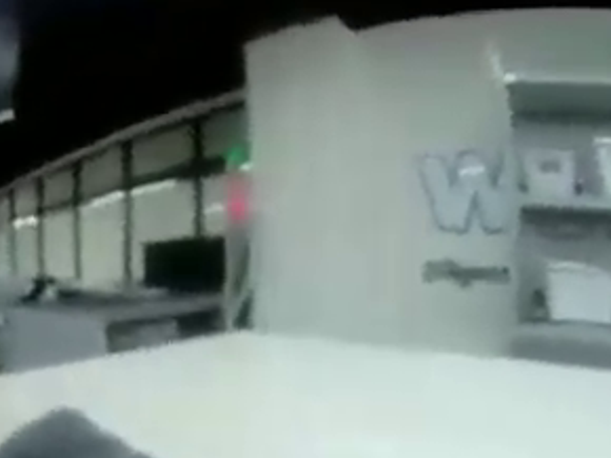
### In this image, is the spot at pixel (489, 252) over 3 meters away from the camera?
Nope.

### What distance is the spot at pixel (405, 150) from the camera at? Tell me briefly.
Roughly 2.69 meters from the viewpoint.

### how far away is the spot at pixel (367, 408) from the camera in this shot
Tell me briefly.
The depth is 0.54 meters.

